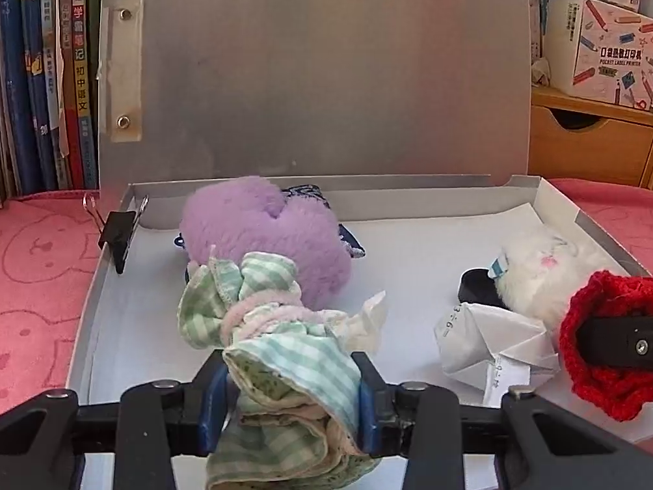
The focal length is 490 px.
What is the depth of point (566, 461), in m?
0.06
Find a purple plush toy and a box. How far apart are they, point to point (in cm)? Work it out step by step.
Purple plush toy: pixel (234, 218), depth ≈ 21.6 cm
Box: pixel (603, 50), depth ≈ 35.2 cm
Gap in the image plane ≈ 35.5 cm
Depth gap = 35.2 - 21.6 = 13.6 cm
Total distance = √(gap in the image plane² + depth gap²) = √(35.5² + 13.6²) = 38.0 cm
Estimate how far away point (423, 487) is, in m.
0.06
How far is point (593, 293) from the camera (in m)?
0.16
